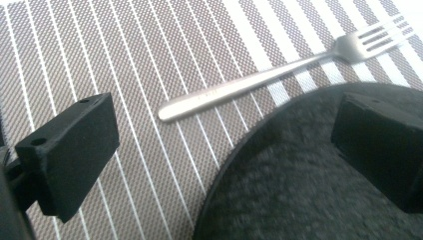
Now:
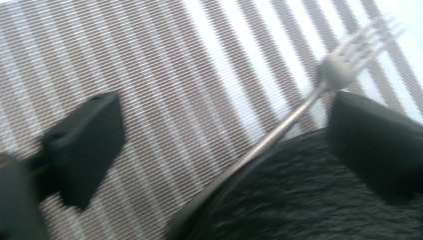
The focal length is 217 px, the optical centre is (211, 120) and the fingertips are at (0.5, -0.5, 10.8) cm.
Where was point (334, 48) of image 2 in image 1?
[352, 32]
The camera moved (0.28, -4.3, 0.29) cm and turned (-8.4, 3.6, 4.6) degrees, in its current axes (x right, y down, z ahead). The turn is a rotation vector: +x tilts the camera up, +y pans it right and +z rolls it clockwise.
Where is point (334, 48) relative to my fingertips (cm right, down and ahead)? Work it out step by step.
Match in image 1: (352, 32)
Lens distortion: small
Without the rotation = (352, 32) rotated by (8.4, -3.6, -4.6) degrees = (334, -15)
Shift in y = -15 − 48 = -63 px
Pixels from centre = -15 − 120 = -135 px
Depth = (focal length × move down − pixels from centre × move ahead) / shift = (217 × (-4.3) − (-135) × 0.29) / (-63) = (-933.1 − (-39.15)) / (-63) = -893.95 / (-63) = 14.2 cm
Right of the camera = (x − centre x) × depth / focal length = (334 − 211) × 14.2 / 217 = 8.0 cm
Down from the camera = (y − centre y) × depth / focal length = (48 − 120) × 14.2 / 217 = -4.7 cm
Offset = (right, down, depth) − fingertips = (8.0, -4.7, 14.2) − (0.5, -0.5, 10.8) = (7.5, -4.2, 3.4) cm
Would closing now pinch that exact spot? no
